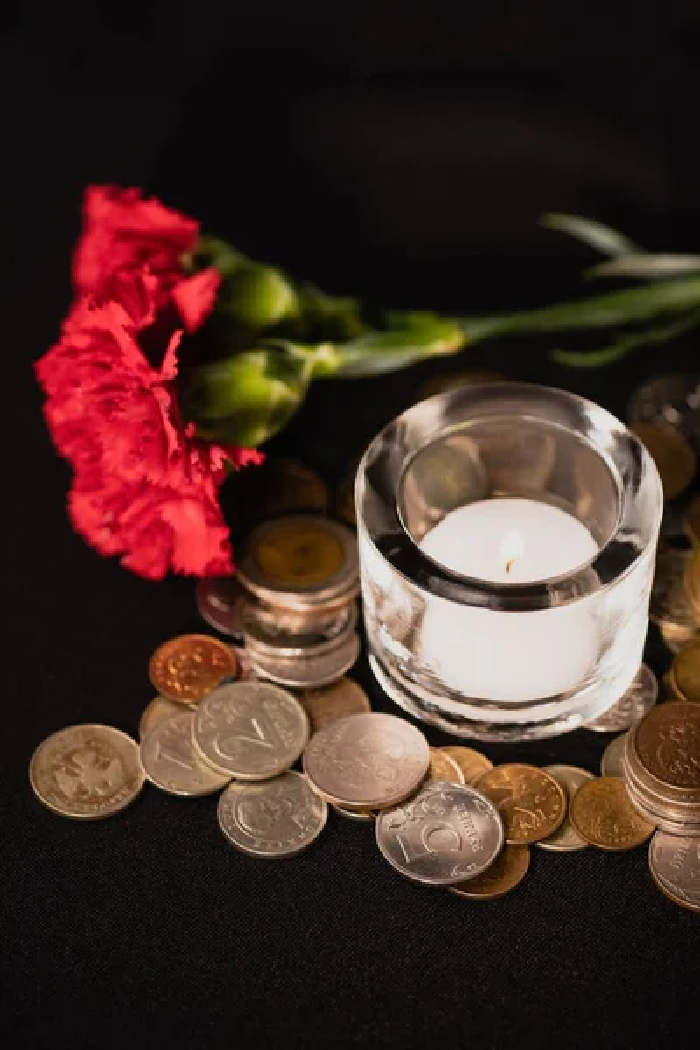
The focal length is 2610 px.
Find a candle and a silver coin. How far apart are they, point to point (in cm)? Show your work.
Candle: at (510, 634), depth ~ 50.9 cm
Silver coin: at (441, 833), depth ~ 51.5 cm
Gap in the image plane ~ 4.2 cm
Depth gap = 51.5 - 50.9 = 0.6 cm
Total distance = sqrt(gap in the image plane**2 + depth gap**2) = sqrt(4.2**2 + 0.6**2) = 4.2 cm
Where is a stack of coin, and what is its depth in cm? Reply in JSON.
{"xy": [300, 601], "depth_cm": 55.6}
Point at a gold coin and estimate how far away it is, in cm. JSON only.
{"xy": [86, 772], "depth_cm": 53.4}
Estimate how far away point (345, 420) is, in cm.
60.9
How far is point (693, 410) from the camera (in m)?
0.605
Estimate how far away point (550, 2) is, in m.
0.692
